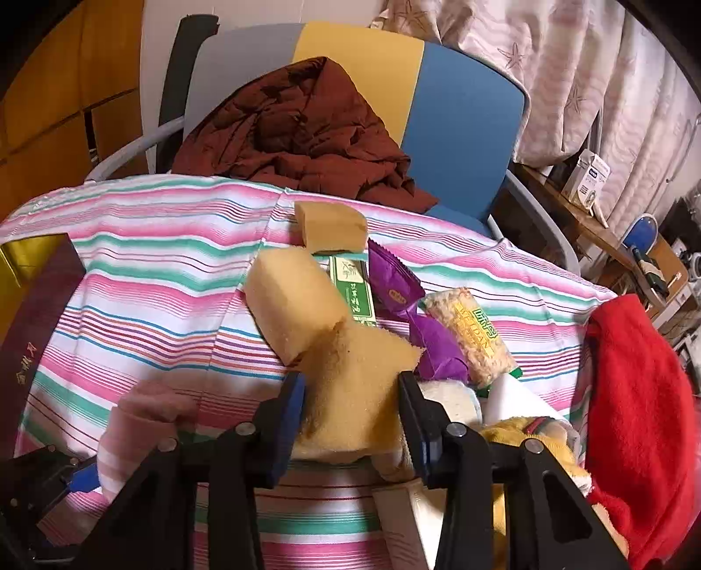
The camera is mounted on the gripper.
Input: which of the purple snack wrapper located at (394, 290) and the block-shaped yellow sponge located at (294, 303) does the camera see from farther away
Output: The purple snack wrapper
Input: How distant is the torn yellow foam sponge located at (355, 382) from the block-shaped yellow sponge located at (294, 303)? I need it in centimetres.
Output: About 6.4 cm
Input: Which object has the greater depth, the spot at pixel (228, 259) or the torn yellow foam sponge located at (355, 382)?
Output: The spot at pixel (228, 259)
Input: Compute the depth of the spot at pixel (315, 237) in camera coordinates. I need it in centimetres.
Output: About 23.6 cm
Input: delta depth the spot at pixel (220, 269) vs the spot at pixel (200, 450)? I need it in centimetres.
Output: About 16.3 cm
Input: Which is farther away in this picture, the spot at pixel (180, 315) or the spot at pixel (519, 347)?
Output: The spot at pixel (519, 347)
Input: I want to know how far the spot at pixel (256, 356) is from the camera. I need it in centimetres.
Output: About 17.9 cm
